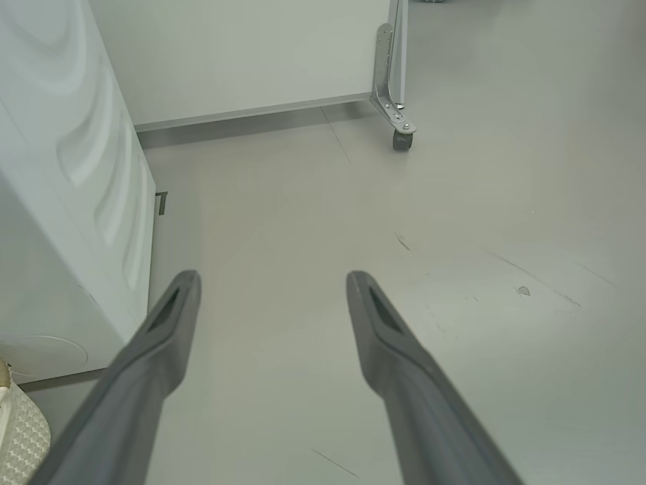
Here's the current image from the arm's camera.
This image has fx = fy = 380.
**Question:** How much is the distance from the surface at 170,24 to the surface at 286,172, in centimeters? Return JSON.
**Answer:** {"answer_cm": 39.3}

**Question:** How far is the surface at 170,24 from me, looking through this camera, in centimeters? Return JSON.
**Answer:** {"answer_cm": 77.5}

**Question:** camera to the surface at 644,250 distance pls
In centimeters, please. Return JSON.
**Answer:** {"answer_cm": 73.1}

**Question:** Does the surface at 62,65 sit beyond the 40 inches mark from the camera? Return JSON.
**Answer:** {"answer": false}

